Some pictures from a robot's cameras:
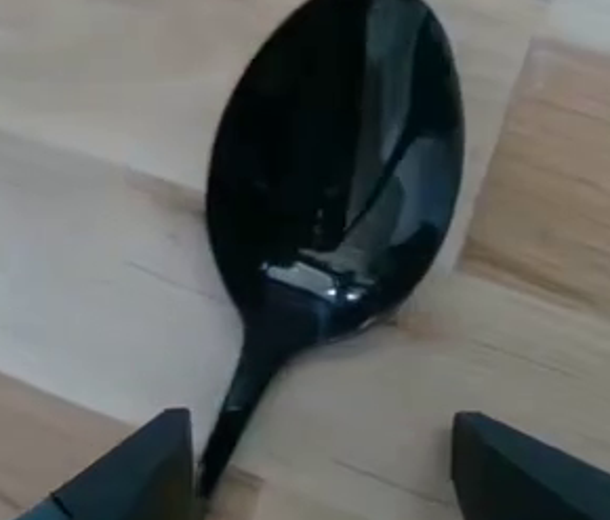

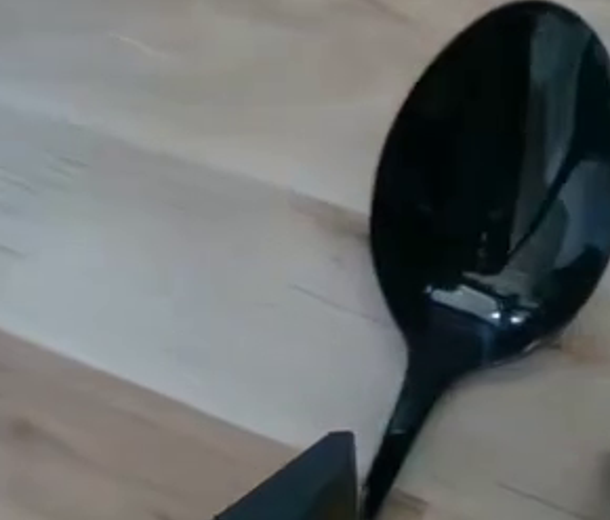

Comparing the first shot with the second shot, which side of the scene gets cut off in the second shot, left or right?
right

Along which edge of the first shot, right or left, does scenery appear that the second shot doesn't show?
right

